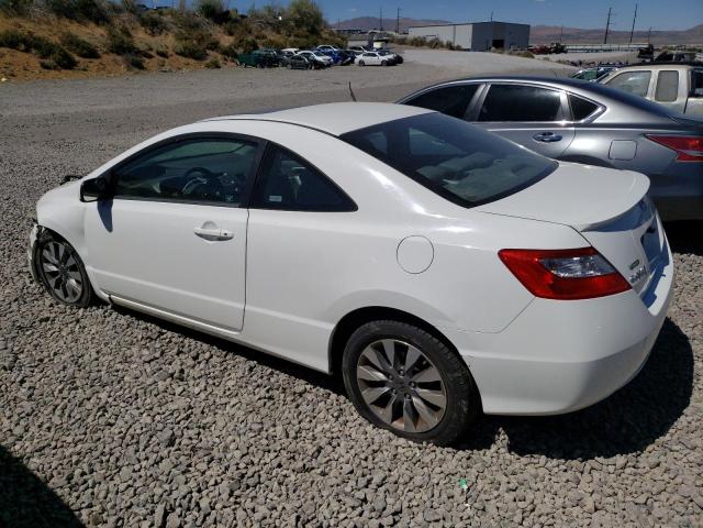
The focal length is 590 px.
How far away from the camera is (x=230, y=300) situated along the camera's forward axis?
3.32 m

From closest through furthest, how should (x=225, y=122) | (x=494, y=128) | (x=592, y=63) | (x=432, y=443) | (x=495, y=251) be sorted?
(x=495, y=251)
(x=432, y=443)
(x=225, y=122)
(x=494, y=128)
(x=592, y=63)

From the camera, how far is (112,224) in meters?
3.82

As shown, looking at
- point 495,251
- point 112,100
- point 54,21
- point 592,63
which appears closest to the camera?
point 495,251

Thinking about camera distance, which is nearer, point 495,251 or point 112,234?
point 495,251

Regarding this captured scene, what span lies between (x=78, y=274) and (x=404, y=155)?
273cm

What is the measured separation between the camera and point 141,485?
275cm

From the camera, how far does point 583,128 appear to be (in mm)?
5336

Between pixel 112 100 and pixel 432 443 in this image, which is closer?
pixel 432 443

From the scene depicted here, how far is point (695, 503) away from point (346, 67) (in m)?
56.3

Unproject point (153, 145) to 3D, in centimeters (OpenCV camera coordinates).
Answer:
(-123, -74, 370)

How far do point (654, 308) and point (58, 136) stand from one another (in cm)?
1422

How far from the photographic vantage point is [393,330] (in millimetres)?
2740

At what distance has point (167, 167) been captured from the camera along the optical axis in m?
3.84

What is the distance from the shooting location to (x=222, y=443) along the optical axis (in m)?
3.02

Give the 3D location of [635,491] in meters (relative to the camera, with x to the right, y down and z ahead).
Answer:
(1.23, 0.99, 2.58)

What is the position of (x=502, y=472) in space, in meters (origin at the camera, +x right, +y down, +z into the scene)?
(0.70, 0.96, 2.75)

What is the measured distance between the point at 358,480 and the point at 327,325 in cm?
74

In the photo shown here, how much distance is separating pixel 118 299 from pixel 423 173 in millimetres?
2367

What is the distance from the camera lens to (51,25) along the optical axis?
147 feet

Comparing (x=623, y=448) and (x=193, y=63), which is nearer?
(x=623, y=448)

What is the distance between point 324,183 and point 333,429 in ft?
4.18

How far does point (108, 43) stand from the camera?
44.4 metres
